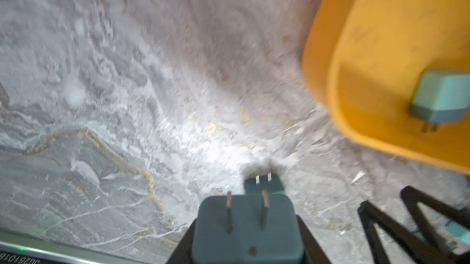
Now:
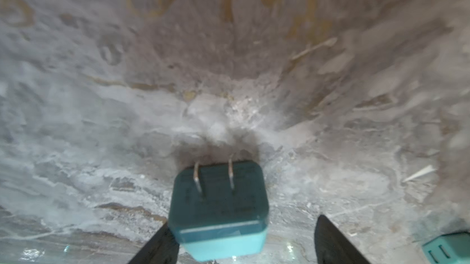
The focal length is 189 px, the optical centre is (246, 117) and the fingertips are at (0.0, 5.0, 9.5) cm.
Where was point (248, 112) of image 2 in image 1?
[271, 151]
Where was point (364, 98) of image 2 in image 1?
[313, 141]
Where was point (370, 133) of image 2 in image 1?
[321, 156]
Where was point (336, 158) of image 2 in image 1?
[311, 170]
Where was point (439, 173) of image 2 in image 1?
[369, 176]
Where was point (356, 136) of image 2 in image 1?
[316, 158]
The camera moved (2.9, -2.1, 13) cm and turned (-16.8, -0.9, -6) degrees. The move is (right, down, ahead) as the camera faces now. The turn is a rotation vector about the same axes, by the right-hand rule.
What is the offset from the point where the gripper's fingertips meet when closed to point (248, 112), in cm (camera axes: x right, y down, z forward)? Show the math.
In image 1: (271, 151)
Lens distortion: small
Without the rotation = (271, 151) rotated by (16.8, 0.9, 6) degrees = (273, 98)
Shift in x = 273 - 248 = 25 px
Pixels from centre = 273 - 246 = 27 px
Depth = (focal length * move right - pixels from centre * move ahead) / shift = (189 * 2.9 - 27 * 13) / 25 = (548.1 - 351) / 25 = 197.1 / 25 = 7.9 cm
Right of the camera = (x - centre x) * depth / focal length = (248 - 246) * 7.9 / 189 = 0.1 cm
Down from the camera = (y - centre y) * depth / focal length = (112 - 117) * 7.9 / 189 = -0.2 cm
From the fingertips = (right, down, depth) - fingertips = (0.1, -0.2, 7.9) - (0.0, 5.0, 9.5) = (0.1, -5.2, -1.6) cm
If I closed now, would that point be between the fingertips? no
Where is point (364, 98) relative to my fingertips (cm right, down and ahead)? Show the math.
In image 1: (313, 141)
Lens distortion: small
Without the rotation = (313, 141) rotated by (16.8, 0.9, 6) degrees = (316, 92)
Shift in x = 316 - 364 = -48 px
Pixels from centre = 316 - 246 = 70 px
Depth = (focal length * move right - pixels from centre * move ahead) / shift = (189 * 2.9 - 70 * 13) / (-48) = (548.1 - 910) / (-48) = -361.9 / (-48) = 7.5 cm
Right of the camera = (x - centre x) * depth / focal length = (364 - 246) * 7.5 / 189 = 4.7 cm
Down from the camera = (y - centre y) * depth / focal length = (98 - 117) * 7.5 / 189 = -0.8 cm
From the fingertips = (right, down, depth) - fingertips = (4.7, -0.8, 7.5) - (0.0, 5.0, 9.5) = (4.7, -5.8, -2.0) cm
If I closed now, would that point be between the fingertips? no
